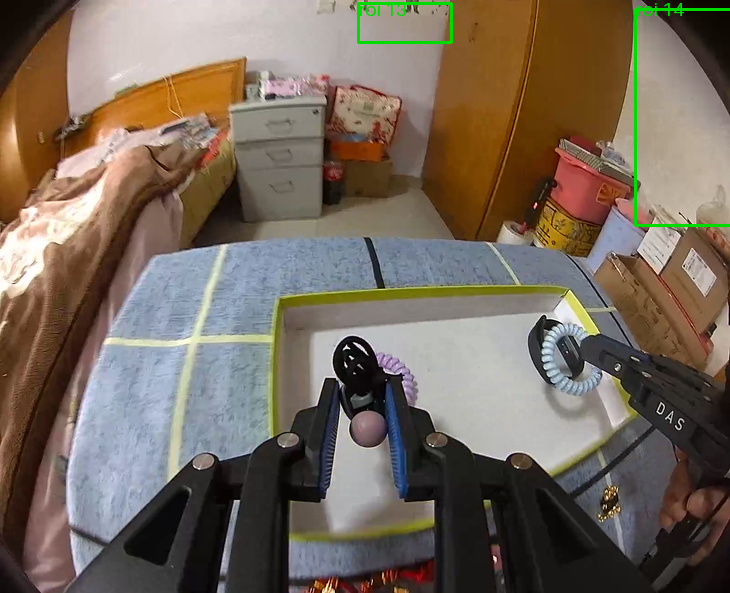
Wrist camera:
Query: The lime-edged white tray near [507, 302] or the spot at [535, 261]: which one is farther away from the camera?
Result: The spot at [535, 261].
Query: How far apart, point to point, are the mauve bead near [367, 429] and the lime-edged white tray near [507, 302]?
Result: 7.2 inches.
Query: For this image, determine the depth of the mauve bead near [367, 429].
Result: 4.1 inches.
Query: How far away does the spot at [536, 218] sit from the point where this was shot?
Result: 35.4 inches.
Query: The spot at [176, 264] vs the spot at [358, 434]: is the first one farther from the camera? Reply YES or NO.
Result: YES.
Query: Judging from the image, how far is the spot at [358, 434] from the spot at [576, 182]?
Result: 41.4 inches.
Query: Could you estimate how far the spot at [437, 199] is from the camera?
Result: 55.4 inches.
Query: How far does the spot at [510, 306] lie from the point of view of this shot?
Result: 9.0 inches.
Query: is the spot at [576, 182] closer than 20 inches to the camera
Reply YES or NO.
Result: NO.
